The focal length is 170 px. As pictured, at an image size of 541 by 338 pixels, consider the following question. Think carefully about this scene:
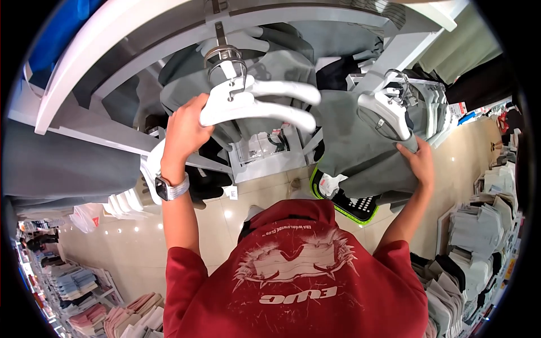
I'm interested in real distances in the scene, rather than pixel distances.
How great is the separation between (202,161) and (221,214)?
0.477 metres

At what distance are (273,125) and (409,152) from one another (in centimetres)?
78.1

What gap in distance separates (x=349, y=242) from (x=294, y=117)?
0.290m

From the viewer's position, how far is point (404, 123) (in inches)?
11.03

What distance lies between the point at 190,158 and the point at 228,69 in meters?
1.402

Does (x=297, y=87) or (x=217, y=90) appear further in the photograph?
(x=297, y=87)

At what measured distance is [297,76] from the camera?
460 millimetres

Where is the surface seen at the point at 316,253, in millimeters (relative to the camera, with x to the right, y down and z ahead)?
(90, 151, 286)

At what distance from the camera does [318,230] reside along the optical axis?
0.367m

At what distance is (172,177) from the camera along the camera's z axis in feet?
0.861

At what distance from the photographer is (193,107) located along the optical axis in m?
0.254

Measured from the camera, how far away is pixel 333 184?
4.098 ft

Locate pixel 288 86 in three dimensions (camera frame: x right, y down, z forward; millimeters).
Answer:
(43, -187, 343)

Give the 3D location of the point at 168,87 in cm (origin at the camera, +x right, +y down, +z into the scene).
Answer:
(-25.9, -22.1, 35.2)

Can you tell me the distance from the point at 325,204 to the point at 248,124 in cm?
55.0

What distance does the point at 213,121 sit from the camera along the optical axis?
0.914ft

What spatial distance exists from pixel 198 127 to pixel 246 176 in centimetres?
113.3

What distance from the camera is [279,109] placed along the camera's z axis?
1.124 feet

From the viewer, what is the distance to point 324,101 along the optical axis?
1.527 feet
